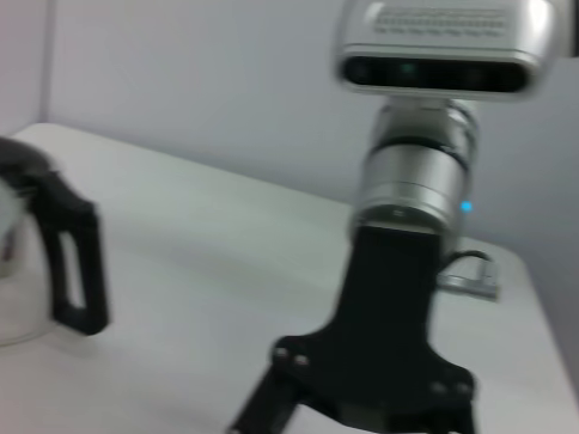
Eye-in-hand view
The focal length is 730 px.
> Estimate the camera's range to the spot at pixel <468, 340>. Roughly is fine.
Close to 64 centimeters.
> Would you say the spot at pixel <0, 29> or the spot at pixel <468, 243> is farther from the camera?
The spot at pixel <468, 243> is deeper.
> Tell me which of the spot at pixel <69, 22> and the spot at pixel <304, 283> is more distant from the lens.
The spot at pixel <69, 22>, it's more distant.
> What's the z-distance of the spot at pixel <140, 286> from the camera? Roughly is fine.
The depth is 59 centimeters.
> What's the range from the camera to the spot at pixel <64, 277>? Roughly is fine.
Maybe 48 centimeters.
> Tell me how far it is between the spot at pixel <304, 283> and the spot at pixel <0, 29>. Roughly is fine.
About 40 centimeters apart.
